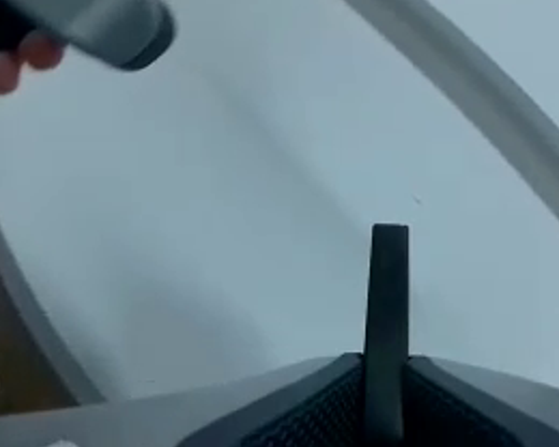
**If I'm looking through this camera, how far away is point [181, 319] in inches?**
45.8 inches.

**If I'm looking through this camera, how far away is point [287, 183] in inches?**
46.4 inches.

**If I'm looking through this camera, how far away is point [248, 258] in inches?**
45.1 inches.

**If I'm looking through this camera, how far away is point [418, 41] in inches?**
39.8 inches.

**If I'm looking through this camera, how far away is point [476, 340] in inches?**
36.8 inches.

**If I'm looking through this camera, how far away is point [136, 224] in inches?**
44.2 inches.

**Range to point [185, 342] in inches?**
45.6 inches.

